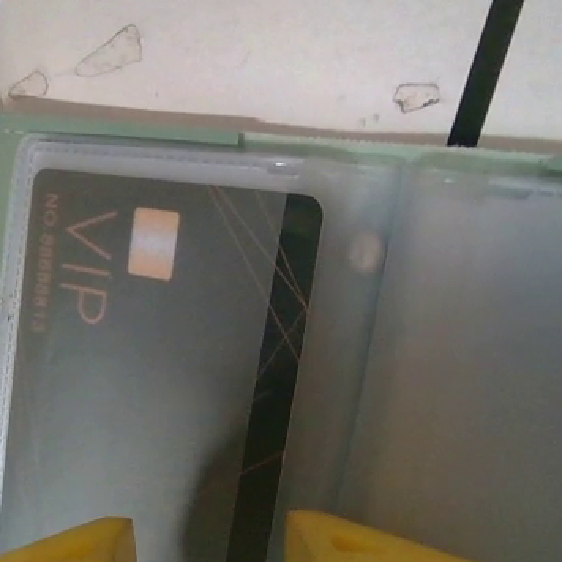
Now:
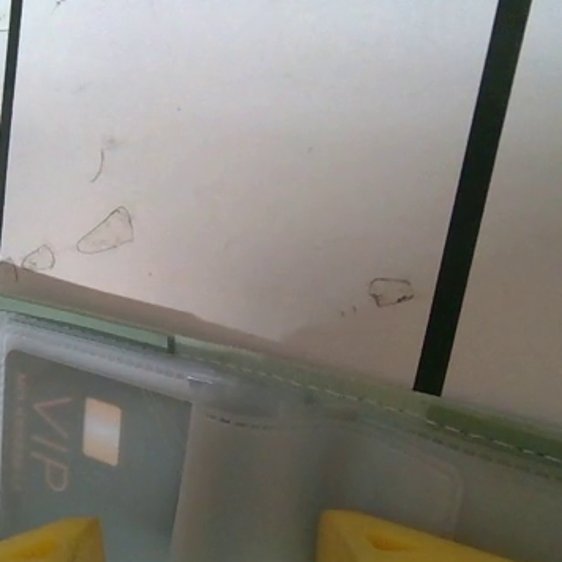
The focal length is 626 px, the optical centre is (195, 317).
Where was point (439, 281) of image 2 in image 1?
[468, 83]
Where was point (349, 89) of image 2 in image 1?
out of view
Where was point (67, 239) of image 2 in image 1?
[64, 62]
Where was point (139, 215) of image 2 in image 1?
[150, 32]
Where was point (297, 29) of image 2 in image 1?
out of view
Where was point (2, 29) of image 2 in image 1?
out of view
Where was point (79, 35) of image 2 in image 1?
out of view
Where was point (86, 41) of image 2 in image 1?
out of view
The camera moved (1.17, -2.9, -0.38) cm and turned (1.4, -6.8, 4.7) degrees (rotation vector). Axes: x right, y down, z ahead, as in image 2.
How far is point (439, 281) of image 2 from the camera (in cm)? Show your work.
In image 1: (468, 83)
Lens distortion: small
With the camera's turn undone = (468, 83) rotated by (-1.4, 6.8, -4.7) degrees = (537, 61)
Shift in y = 61 - 281 = -220 px
Pixels from centre = 61 - 317 = -256 px
Depth = (focal length * move down - pixels from centre * move ahead) / shift = (626 * (-2.9) - (-256) * (-0.38)) / (-220) = (-1815.4 - 97.28) / (-220) = -1912.68 / (-220) = 8.7 cm
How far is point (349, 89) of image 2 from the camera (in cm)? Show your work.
In image 1: out of view, so can't triangulate
Depth by eye ~ 9.1 cm
